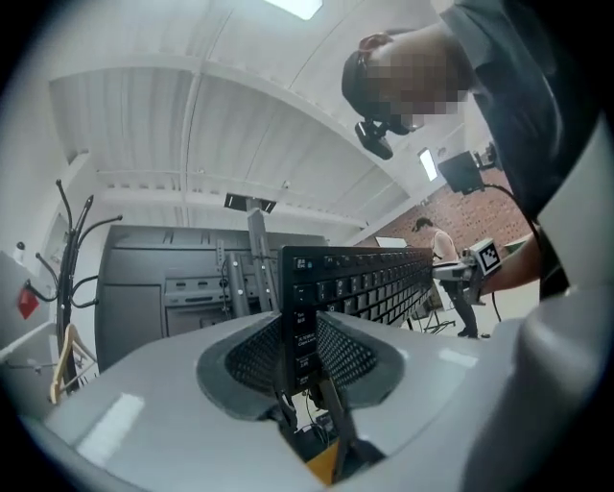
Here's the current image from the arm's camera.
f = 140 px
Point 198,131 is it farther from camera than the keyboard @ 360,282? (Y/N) Y
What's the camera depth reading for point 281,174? That's 1798 millimeters.
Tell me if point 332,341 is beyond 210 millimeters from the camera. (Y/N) N
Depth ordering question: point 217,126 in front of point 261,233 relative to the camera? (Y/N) N
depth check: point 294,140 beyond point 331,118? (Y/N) Y
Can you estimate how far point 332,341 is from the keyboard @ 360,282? About 63 millimeters apart.
